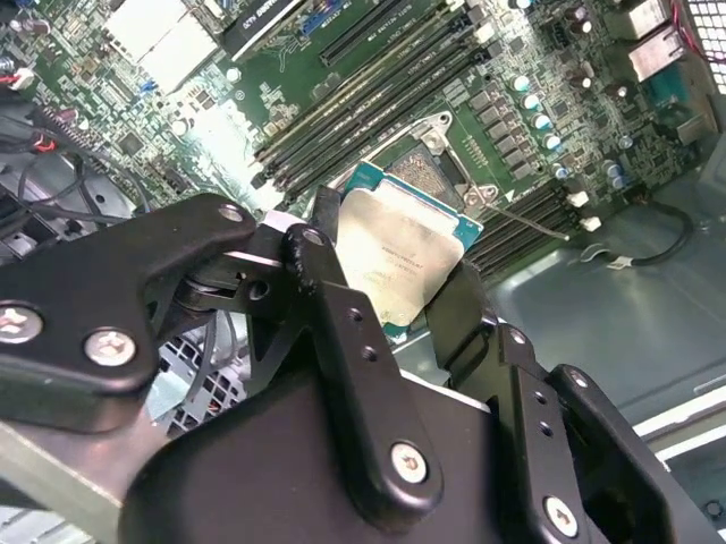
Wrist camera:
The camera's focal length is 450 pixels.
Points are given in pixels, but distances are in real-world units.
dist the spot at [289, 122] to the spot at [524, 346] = 20.5 cm
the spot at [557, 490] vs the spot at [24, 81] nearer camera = the spot at [557, 490]
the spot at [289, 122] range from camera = 26.9 cm
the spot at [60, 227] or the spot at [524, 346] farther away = the spot at [60, 227]
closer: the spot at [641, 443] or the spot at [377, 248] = the spot at [641, 443]
